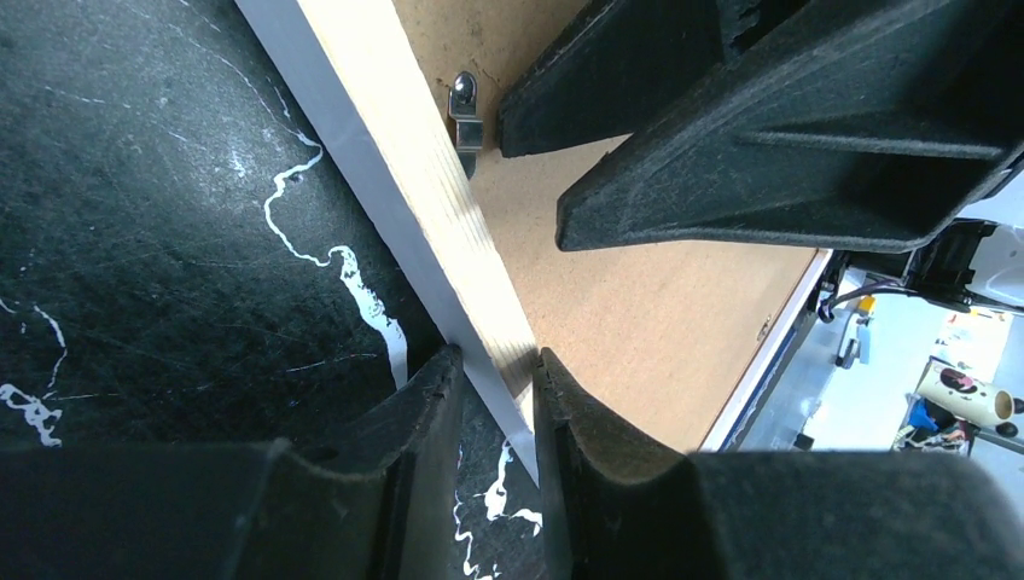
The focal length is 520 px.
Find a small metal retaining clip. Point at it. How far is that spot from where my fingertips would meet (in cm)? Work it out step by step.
Where the fingertips would meet: pixel (494, 357), depth ≈ 14.9 cm
Small metal retaining clip: pixel (464, 110), depth ≈ 11.2 cm
Forward = object depth - fingertip depth = 11.2 - 14.9 = -3.7 cm
Right of the fingertips ≈ -0.6 cm
Down from the fingertips ≈ -5.7 cm
Total distance = sqrt(forward^2 + right^2 + down^2) = sqrt((-3.7)^2 + (-0.6)^2 + (-5.7)^2) = 6.8 cm
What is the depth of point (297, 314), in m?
0.11
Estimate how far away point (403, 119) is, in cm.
9.3
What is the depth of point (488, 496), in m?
0.20
